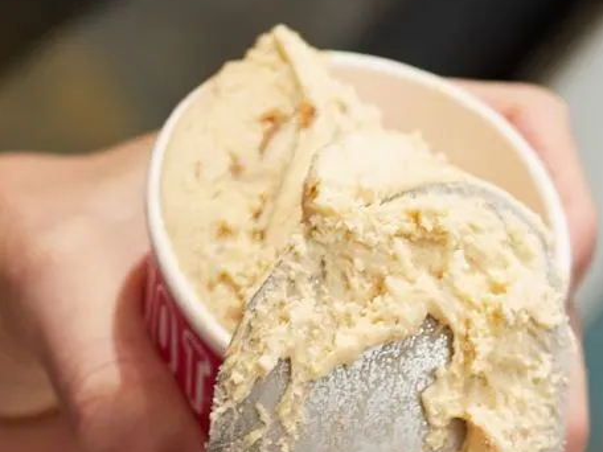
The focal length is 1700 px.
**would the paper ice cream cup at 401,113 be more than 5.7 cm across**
yes

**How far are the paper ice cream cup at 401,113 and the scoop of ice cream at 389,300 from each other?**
8.9 cm

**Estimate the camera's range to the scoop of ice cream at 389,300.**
29.1 cm, roughly.

